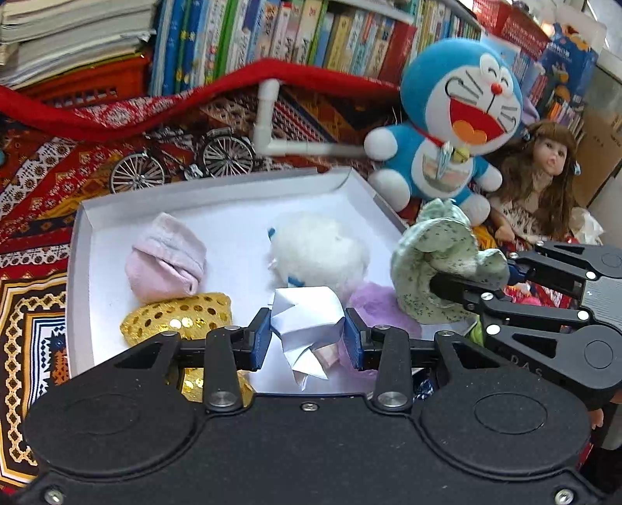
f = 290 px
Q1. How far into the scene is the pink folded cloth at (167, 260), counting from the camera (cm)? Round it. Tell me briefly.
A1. That's 17 cm.

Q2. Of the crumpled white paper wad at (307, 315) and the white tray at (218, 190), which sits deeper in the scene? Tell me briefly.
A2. It's the white tray.

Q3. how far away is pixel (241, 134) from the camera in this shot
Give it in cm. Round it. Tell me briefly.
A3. Roughly 35 cm.

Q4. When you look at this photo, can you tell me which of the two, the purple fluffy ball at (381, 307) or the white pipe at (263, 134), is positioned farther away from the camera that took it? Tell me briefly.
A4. The white pipe is the more distant one.

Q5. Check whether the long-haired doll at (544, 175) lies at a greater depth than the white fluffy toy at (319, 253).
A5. Yes

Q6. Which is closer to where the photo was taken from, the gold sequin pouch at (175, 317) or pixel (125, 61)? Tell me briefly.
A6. Should be the gold sequin pouch at (175, 317).

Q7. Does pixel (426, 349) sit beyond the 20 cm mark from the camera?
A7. No

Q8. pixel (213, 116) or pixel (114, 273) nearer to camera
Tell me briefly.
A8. Pretty sure it's pixel (114, 273).

